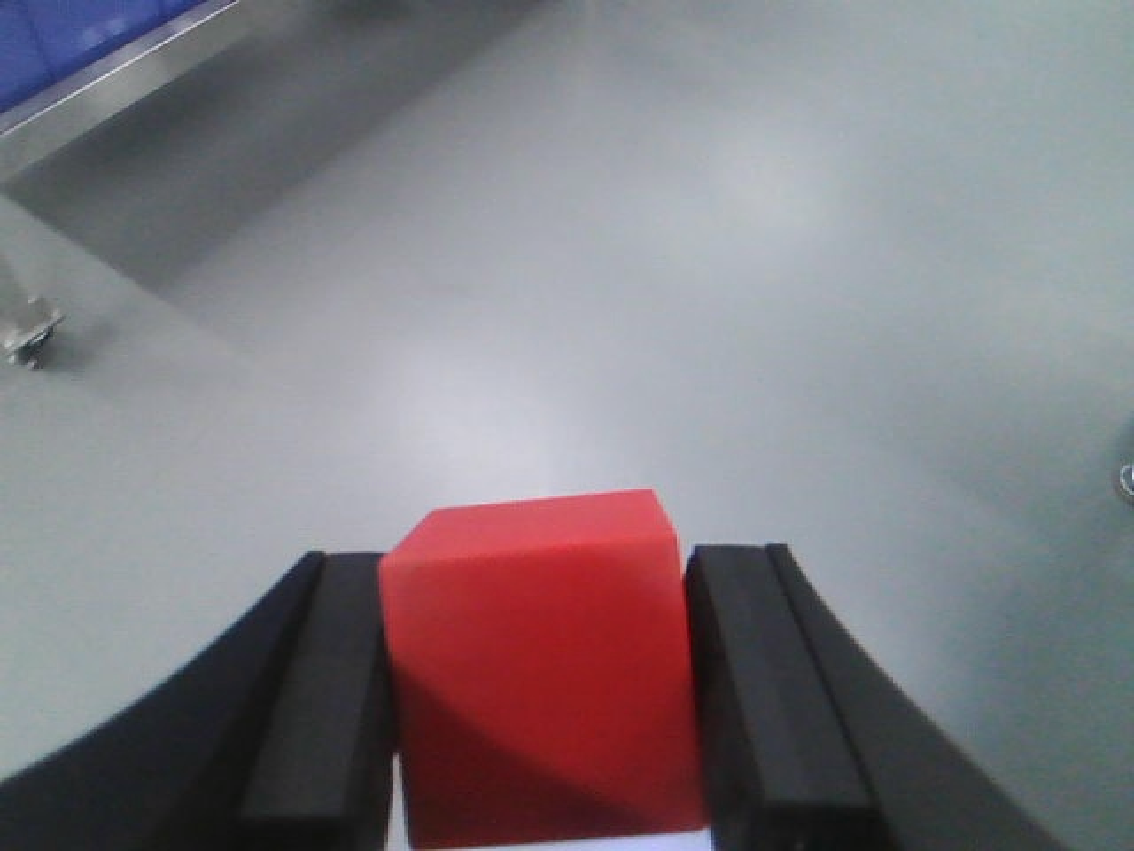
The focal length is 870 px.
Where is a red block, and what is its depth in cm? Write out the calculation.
Pixel: (537, 633)
Endpoints: (396, 686), (688, 657)
Size in pixels = sqrt((688 - 396)^2 + (686 - 657)^2) = 293 px
True size ≈ 3.3 cm
Distance = focal length * true size / size in pixels = 870 * 3.3 / 293 = 9.8 cm
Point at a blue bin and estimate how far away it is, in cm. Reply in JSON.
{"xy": [80, 31], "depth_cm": 111.7}
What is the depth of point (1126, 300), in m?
1.525
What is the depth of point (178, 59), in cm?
120.9
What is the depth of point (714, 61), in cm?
191.1
